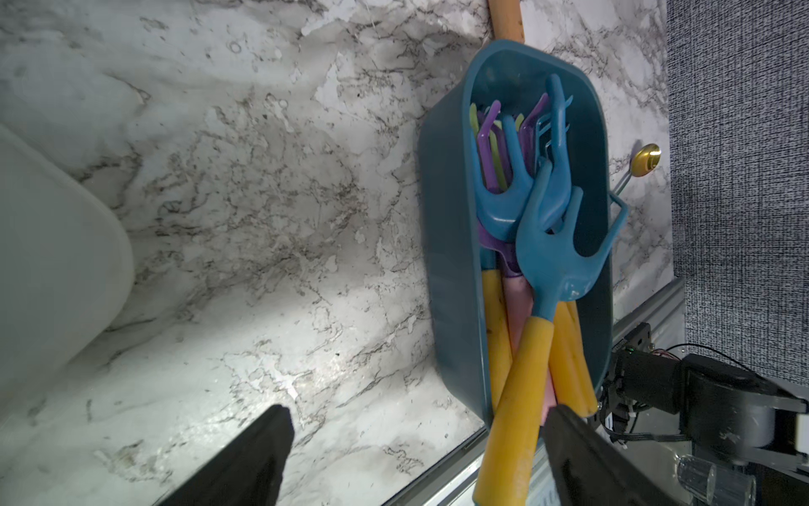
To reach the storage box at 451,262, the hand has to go right.
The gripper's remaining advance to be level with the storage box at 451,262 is 9.5 centimeters.
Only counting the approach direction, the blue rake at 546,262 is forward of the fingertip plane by 9.8 centimeters.
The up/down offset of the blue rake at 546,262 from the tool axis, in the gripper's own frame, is 0.4 centimeters up.
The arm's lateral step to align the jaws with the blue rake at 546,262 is 8.5 centimeters right.
